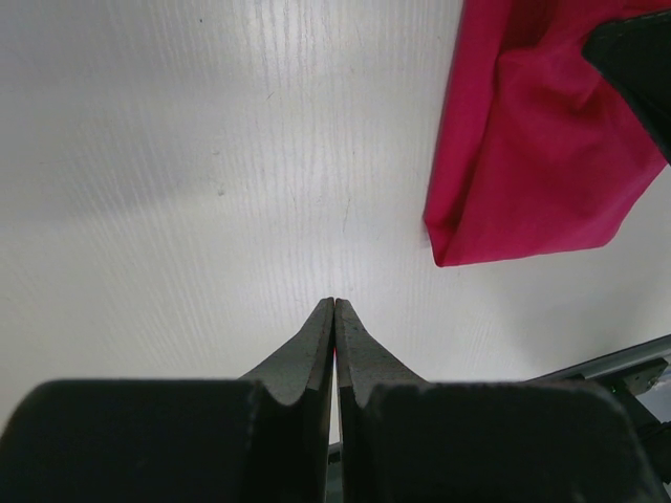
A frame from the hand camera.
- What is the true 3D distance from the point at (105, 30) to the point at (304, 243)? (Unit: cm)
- 14.6 centimeters
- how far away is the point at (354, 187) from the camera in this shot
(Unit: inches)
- 9.7 inches
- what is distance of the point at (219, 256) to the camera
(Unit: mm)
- 246 millimeters
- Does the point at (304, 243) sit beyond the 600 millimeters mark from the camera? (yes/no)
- no
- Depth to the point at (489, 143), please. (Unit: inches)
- 9.5 inches
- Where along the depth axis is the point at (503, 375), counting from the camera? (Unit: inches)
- 17.5 inches
